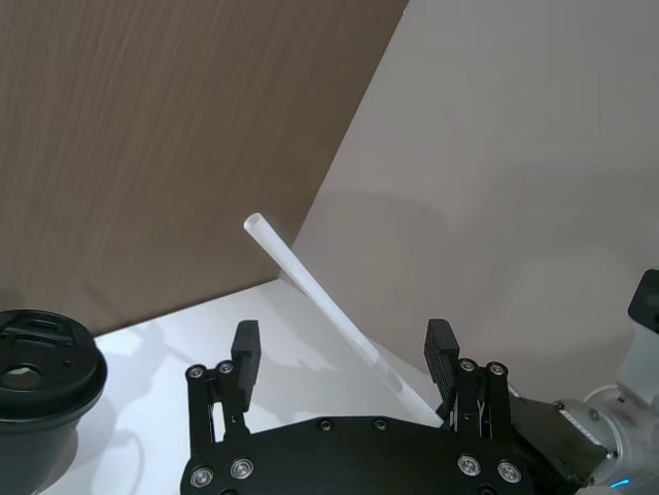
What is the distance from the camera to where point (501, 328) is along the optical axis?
63.6 centimetres

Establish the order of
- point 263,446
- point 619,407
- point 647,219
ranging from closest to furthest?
point 263,446, point 619,407, point 647,219

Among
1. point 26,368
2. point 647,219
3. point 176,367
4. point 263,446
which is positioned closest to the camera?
point 263,446

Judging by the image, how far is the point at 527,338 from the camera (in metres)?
0.62

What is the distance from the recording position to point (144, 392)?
39.9 centimetres

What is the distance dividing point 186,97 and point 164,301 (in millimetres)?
265

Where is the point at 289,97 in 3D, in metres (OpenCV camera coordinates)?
(-0.049, -0.192, 0.510)

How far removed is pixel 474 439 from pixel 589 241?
0.54m

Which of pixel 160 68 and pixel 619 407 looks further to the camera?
pixel 160 68

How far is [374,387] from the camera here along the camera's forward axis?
61.6 cm

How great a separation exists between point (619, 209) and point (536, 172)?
0.374ft

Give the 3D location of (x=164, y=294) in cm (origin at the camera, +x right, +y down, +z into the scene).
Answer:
(-20.7, 5.6, 50.9)

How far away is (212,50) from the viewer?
0.37 metres

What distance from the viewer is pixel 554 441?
9.38 inches

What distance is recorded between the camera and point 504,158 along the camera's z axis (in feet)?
1.94

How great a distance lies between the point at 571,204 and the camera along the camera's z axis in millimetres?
563

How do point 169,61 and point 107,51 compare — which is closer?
point 107,51

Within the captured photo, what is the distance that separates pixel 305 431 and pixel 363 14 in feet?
1.84

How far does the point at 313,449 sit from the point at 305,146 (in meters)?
0.53

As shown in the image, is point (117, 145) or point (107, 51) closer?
point (107, 51)

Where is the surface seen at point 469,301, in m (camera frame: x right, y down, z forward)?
(0.226, 0.083, 0.651)

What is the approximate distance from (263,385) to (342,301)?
11.41 inches

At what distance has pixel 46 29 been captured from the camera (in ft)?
0.82
